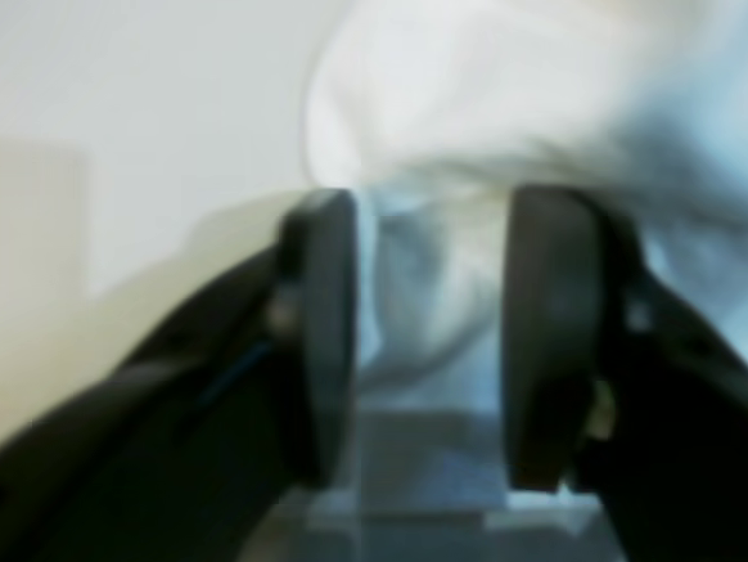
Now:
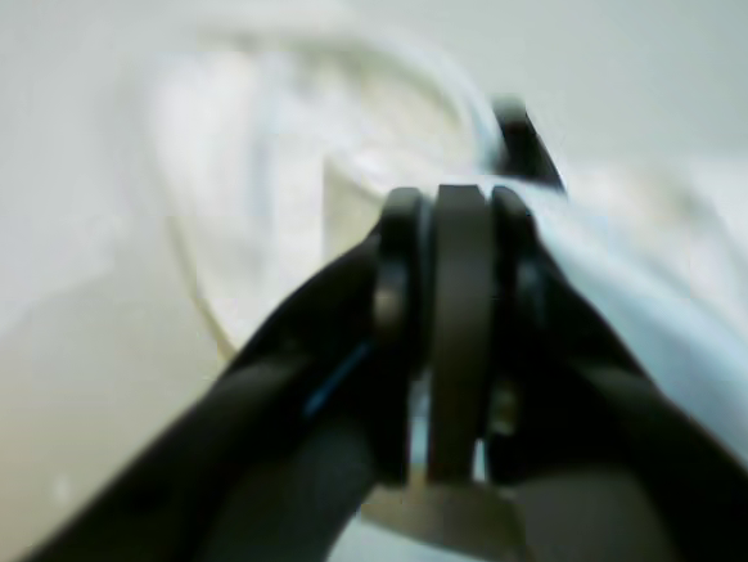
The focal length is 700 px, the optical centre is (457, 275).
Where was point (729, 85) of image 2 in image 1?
out of view
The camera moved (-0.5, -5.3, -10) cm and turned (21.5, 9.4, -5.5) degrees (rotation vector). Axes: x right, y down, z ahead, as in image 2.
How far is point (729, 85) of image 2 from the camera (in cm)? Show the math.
In image 1: out of view, so can't triangulate
Depth ≈ 30.0 cm
